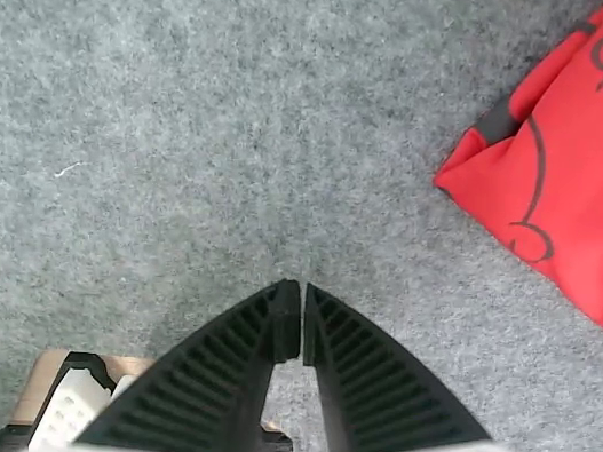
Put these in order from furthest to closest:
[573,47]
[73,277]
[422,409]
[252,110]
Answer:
[73,277] > [252,110] > [573,47] > [422,409]

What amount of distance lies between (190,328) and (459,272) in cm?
12.8

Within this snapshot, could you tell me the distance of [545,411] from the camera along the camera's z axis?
260 mm

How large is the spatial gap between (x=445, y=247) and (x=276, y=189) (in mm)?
78

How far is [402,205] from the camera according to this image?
0.708 ft

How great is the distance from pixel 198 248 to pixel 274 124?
6.7 cm

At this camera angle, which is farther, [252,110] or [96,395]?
[96,395]

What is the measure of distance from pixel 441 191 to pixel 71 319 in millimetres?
182

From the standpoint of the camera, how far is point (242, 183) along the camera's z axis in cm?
21.7

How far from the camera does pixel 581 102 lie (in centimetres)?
16.9

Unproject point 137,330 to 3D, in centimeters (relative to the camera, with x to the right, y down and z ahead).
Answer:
(-7.8, 4.9, 25.3)

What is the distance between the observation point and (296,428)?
27.3 centimetres

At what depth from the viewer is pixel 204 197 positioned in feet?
0.723

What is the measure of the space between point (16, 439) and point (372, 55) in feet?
0.885

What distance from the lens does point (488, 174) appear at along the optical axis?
186mm

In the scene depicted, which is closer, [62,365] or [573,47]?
[573,47]

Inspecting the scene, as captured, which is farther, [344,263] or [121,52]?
[344,263]

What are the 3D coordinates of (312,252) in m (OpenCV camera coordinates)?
(0.005, 0.012, 0.229)

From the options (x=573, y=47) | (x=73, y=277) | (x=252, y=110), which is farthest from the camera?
(x=73, y=277)

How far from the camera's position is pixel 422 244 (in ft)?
0.732

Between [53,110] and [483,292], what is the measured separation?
19.7 cm

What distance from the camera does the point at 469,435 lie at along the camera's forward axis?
82 mm

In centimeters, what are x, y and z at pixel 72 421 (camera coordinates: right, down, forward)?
(-11.0, 9.4, 25.8)
